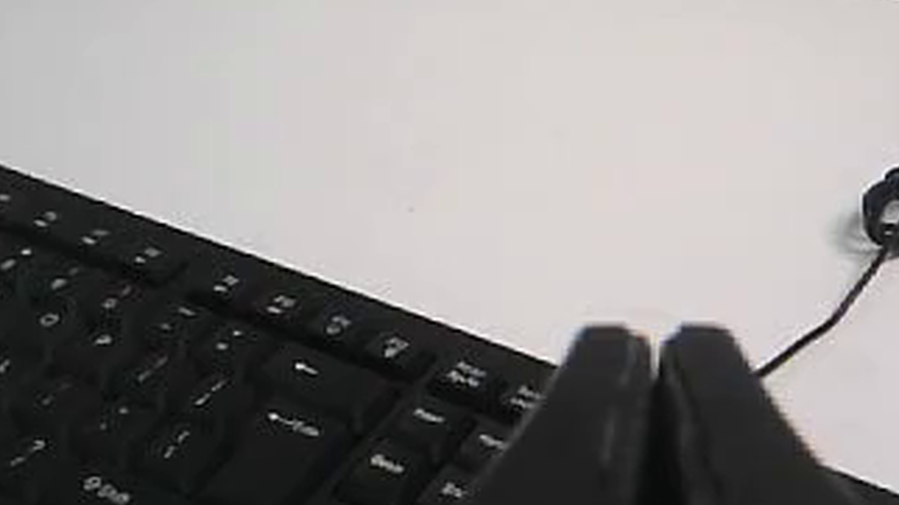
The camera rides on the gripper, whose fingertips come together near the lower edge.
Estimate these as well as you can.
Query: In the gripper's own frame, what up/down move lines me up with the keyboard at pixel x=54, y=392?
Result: Move the gripper 11.7cm down.
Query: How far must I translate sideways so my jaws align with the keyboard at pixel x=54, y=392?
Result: Just about 14.8cm left.
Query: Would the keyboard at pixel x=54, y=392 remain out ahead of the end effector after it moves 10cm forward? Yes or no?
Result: Yes
